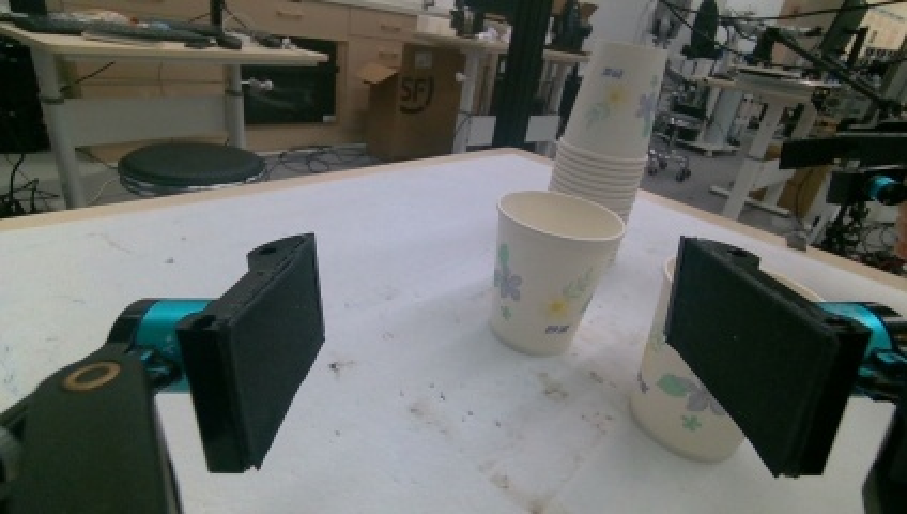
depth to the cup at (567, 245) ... 23.3cm
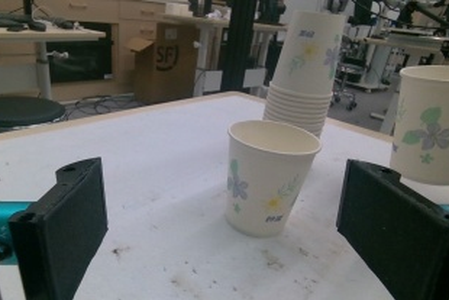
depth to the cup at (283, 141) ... 27.8cm
